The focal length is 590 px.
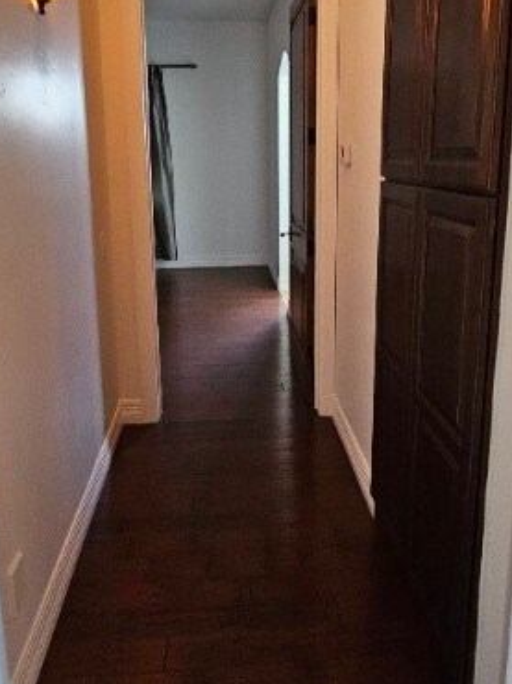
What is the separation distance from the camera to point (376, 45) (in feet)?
6.45

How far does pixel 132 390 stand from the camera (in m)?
2.98

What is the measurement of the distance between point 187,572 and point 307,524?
0.48 metres

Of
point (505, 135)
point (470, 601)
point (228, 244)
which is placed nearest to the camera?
point (505, 135)

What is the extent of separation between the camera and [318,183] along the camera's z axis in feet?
9.10

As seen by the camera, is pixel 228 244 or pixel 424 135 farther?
pixel 228 244

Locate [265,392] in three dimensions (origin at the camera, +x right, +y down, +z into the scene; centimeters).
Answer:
(5, 25, 335)

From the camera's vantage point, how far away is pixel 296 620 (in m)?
1.86

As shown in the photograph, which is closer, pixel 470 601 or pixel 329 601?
pixel 470 601

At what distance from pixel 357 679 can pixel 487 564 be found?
1.78ft

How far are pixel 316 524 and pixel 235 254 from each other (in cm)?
456

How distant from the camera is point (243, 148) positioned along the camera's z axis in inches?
240

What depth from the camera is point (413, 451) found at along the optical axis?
1789 millimetres

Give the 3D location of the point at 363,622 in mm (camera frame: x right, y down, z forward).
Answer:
(313, 798, 1860)

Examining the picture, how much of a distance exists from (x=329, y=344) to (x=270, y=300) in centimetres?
224

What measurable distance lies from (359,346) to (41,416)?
129 centimetres

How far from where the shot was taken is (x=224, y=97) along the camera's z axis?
5.89m

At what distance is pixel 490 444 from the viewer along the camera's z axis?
51.8 inches

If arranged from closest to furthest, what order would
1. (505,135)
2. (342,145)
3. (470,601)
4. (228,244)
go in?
(505,135)
(470,601)
(342,145)
(228,244)

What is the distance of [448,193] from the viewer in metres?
1.39

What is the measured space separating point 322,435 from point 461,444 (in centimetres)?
149

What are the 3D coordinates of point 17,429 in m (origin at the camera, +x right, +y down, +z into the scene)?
(-0.61, 0.21, 1.54)

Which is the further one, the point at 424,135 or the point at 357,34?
the point at 357,34
